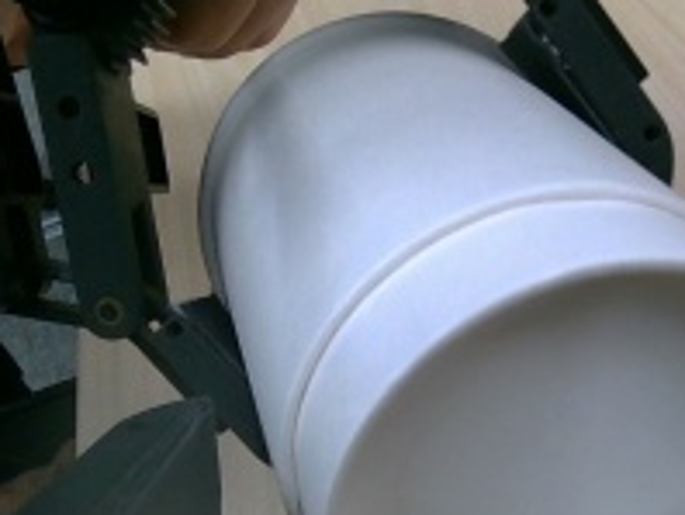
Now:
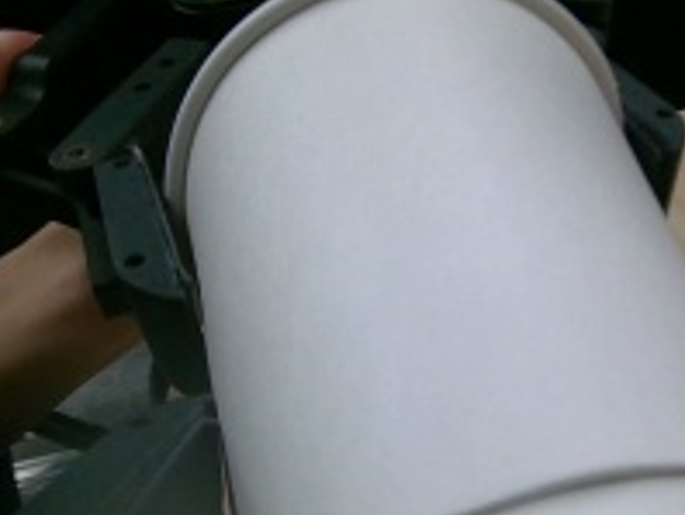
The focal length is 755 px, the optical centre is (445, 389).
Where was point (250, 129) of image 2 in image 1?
moved
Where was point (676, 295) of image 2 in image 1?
moved
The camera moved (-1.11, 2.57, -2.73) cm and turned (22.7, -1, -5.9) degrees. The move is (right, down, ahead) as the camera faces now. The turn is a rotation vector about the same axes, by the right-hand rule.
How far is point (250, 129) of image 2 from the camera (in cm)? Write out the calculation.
Same point in image 1: it moved, so can't triangulate
Estimated depth: about 8.4 cm
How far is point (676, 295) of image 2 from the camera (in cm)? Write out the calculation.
Same point in image 1: it moved, so can't triangulate
Estimated depth: about 6.8 cm
